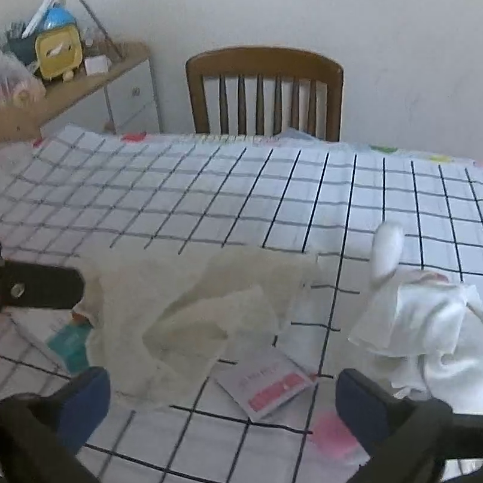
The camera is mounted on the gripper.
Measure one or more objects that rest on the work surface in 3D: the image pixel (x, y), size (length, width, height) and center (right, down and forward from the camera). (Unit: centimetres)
1. white cloth: [161, 323], [21.2, 11.8, 5.0], [-2.2, 4.0, 35.0] cm

